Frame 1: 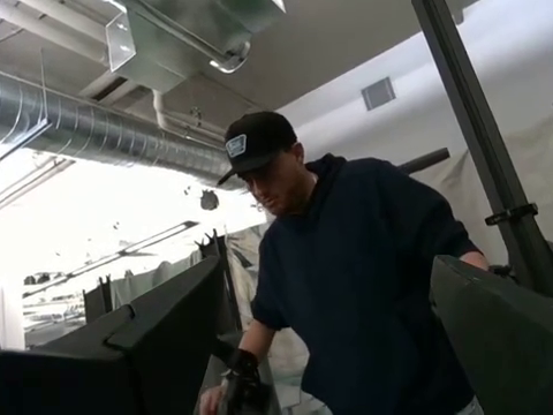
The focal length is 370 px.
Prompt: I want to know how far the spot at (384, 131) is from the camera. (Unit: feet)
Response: 9.5 feet.

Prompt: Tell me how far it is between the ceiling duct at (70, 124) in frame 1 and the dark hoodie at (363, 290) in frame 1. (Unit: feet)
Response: 9.6 feet.

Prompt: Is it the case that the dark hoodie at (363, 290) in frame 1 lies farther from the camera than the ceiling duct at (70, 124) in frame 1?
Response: No.

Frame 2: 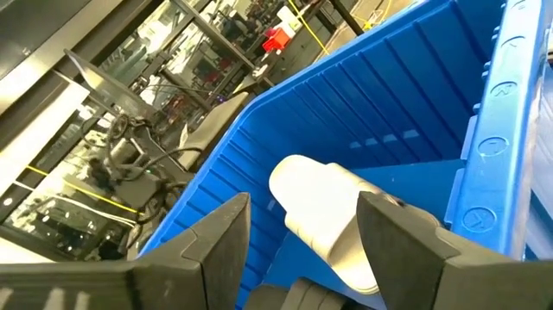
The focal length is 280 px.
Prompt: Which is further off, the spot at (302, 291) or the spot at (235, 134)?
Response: The spot at (235, 134).

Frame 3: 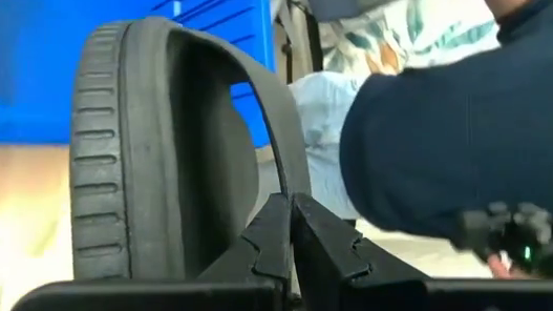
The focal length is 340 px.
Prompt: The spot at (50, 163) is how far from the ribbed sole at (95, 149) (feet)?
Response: 1.1 feet.

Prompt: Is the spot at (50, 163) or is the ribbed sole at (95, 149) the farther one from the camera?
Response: The spot at (50, 163).

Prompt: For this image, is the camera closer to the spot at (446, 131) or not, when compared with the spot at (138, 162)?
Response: No.

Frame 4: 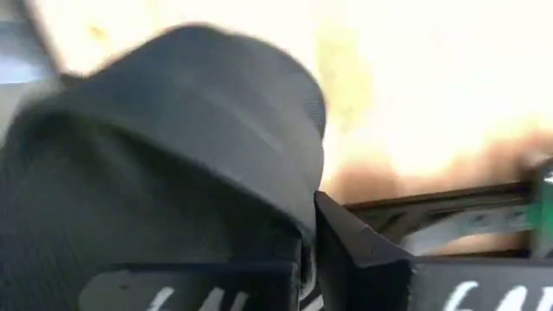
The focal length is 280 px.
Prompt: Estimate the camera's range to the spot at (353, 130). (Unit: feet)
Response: 0.6 feet.

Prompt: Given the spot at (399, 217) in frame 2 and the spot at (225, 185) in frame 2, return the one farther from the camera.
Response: The spot at (225, 185) in frame 2.

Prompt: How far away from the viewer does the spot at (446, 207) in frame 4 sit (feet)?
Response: 0.6 feet.

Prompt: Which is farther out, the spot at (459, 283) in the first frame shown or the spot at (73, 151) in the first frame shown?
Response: The spot at (73, 151) in the first frame shown.

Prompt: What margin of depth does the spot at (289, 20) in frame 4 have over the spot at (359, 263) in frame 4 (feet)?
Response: 0.4 feet.

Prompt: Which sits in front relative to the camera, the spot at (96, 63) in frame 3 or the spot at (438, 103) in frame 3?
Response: The spot at (96, 63) in frame 3.

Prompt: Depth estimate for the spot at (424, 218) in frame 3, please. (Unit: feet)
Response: 2.2 feet.

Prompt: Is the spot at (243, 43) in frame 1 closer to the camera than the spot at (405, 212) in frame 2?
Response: No.

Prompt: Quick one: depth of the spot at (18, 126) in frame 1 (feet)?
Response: 9.0 feet.

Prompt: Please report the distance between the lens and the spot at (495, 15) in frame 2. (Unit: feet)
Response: 0.7 feet.

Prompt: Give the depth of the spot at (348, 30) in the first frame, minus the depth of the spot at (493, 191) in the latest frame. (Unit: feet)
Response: 8.1 feet.

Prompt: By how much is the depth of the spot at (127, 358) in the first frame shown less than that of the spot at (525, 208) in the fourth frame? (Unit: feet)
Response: 0.4 feet.

